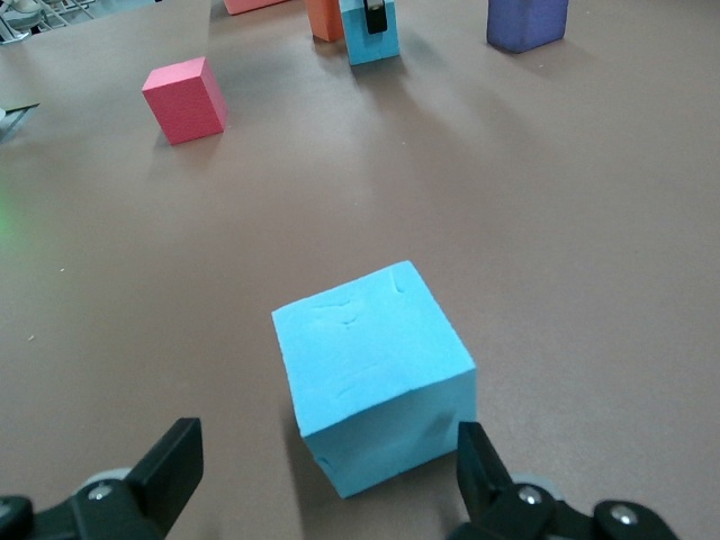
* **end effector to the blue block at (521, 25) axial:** 0.298 m
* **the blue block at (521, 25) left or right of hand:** Right
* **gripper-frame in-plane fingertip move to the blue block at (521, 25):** Right: 0.172 m; up: 0.273 m
